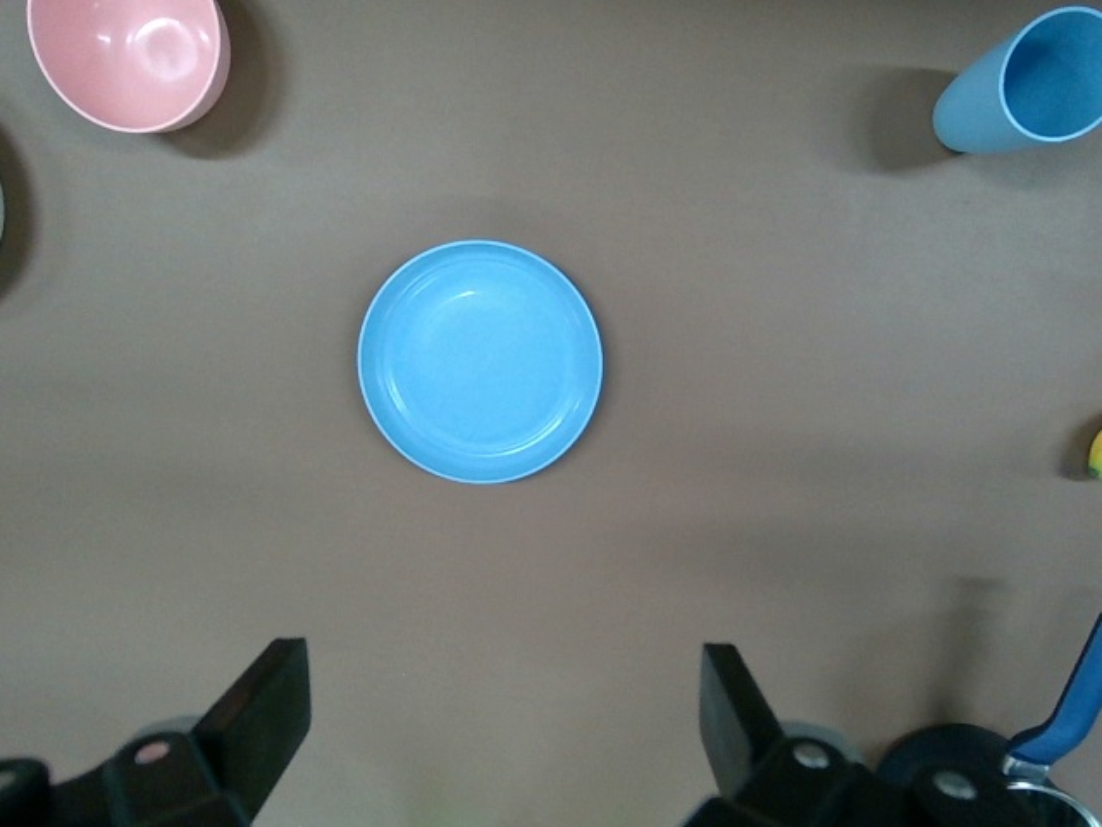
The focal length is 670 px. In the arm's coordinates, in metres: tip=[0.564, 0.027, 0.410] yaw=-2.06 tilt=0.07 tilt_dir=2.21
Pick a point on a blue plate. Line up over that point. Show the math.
Blue plate: pixel (479, 343)
Where the gripper would land: (551, 402)
Gap right in the image: about -0.059 m
Gap up in the image: about 0.050 m
Image right, in the arm's axes = (cos(yaw), sin(yaw)) = (cos(-2.06), sin(-2.06)) = (-0.470, -0.883)
Image up, in the arm's axes = (-sin(yaw), cos(yaw)) = (0.883, -0.470)
Move = gap right * image right + gap up * image up = -0.059 * (-0.470, -0.883) + 0.050 * (0.883, -0.470) = (0.072, 0.029) m
Target = tip + move = (0.564, 0.027) + (0.072, 0.029) = (0.636, 0.056) m
Distance to move = sqrt(0.072^2 + 0.029^2) = 0.078 m
Lined up before moving (within 0.02 m)? 0.078 >= 0.02, so no
